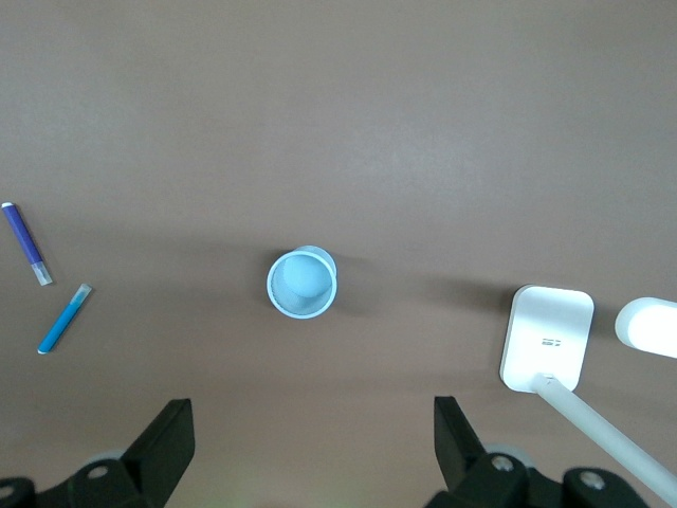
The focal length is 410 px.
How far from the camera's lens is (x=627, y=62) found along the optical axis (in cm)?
56.8

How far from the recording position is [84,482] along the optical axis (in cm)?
9.9

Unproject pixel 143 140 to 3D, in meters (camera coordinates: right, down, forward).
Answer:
(-0.289, -0.169, 0.595)

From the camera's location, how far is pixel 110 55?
577 mm

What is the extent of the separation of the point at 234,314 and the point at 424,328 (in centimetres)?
29.6

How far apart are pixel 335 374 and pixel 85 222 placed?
1.474 feet

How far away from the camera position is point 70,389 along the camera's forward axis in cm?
65.9

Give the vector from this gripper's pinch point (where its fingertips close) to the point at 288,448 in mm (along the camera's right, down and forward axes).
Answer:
(-76, 257, 505)

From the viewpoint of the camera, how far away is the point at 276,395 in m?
0.655

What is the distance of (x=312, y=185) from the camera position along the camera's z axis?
601 millimetres

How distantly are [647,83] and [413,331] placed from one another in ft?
1.598

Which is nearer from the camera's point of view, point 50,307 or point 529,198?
point 529,198

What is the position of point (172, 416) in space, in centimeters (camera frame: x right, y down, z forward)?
(-5.5, 5.3, 13.4)

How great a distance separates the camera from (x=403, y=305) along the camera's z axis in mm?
628

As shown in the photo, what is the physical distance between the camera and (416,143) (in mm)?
589

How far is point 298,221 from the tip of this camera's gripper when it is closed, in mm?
462

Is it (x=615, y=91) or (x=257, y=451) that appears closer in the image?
(x=615, y=91)

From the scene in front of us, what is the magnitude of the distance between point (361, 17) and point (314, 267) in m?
0.356

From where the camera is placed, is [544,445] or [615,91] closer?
[615,91]

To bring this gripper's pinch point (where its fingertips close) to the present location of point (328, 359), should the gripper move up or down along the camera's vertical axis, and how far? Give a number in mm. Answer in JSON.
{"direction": "down", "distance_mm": 103}

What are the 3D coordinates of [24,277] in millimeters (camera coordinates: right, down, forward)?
(-492, 35, 631)

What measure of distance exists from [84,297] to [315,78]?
19.07 inches

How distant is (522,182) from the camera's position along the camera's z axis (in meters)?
0.596

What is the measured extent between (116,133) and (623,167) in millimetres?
741

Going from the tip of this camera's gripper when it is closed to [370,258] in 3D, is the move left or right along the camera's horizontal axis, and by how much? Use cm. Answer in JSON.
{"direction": "right", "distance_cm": 5.6}
